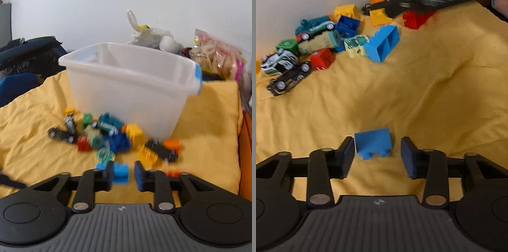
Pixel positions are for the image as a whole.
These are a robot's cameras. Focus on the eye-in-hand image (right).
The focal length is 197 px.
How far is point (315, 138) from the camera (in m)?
0.190
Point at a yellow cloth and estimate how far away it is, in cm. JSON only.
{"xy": [430, 94], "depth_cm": 20.7}
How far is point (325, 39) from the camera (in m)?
0.234
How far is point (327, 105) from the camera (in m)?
0.212
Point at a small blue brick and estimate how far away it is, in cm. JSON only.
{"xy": [373, 143], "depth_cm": 16.9}
